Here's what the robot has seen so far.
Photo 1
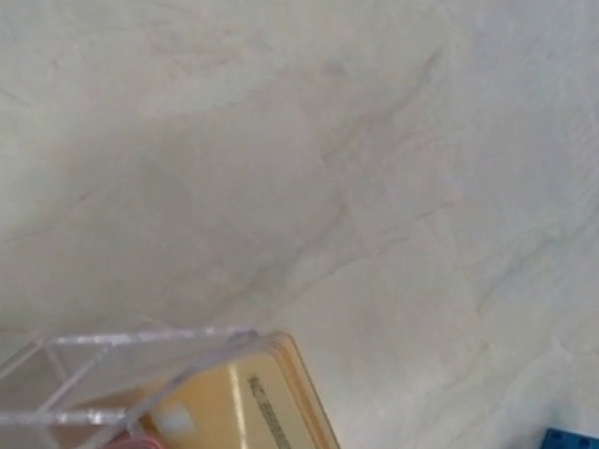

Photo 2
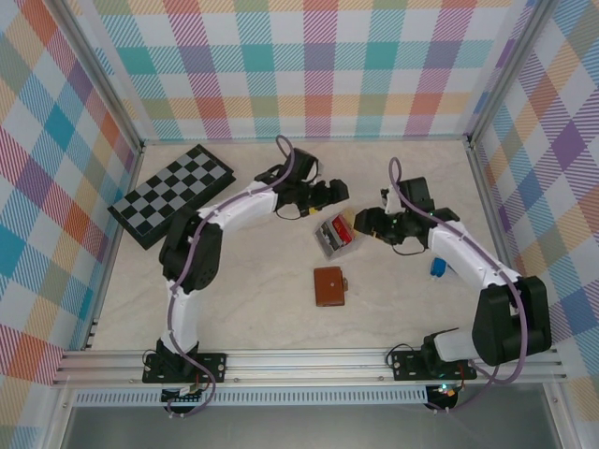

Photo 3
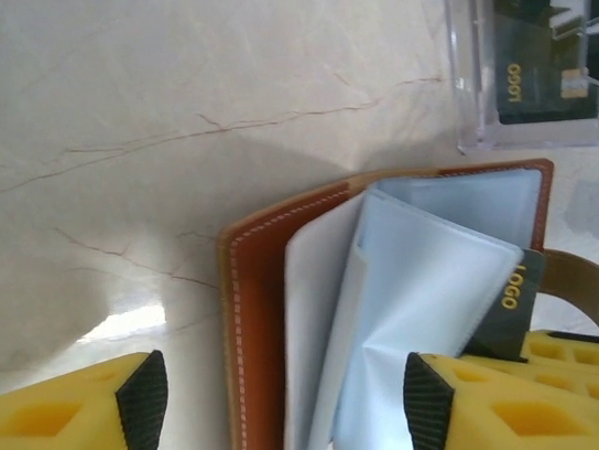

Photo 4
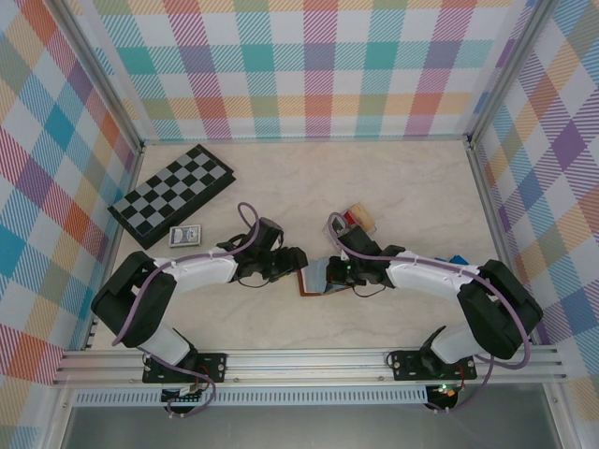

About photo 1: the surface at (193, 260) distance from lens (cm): 22
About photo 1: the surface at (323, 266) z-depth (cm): 27
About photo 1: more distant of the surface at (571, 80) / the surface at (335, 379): surface at (571, 80)
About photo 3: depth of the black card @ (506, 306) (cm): 14
